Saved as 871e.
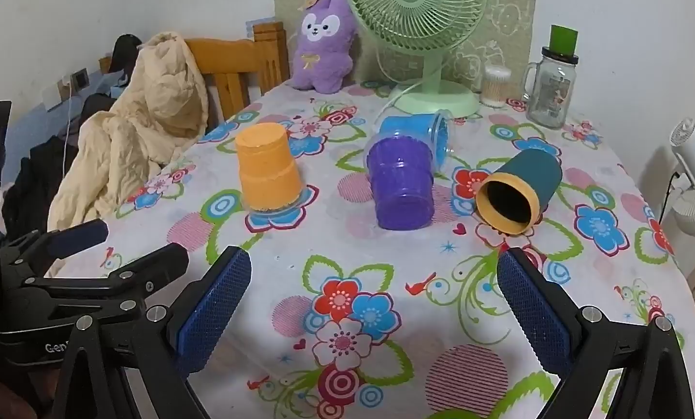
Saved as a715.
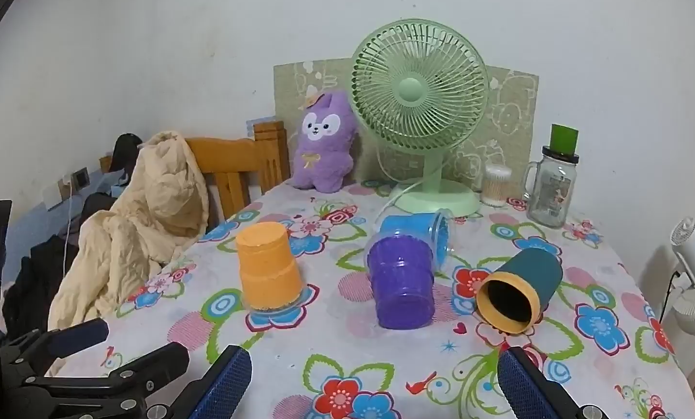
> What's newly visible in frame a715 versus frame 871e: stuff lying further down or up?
Up.
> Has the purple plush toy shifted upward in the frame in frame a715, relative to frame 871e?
No.
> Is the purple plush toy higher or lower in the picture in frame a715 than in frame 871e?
Lower.
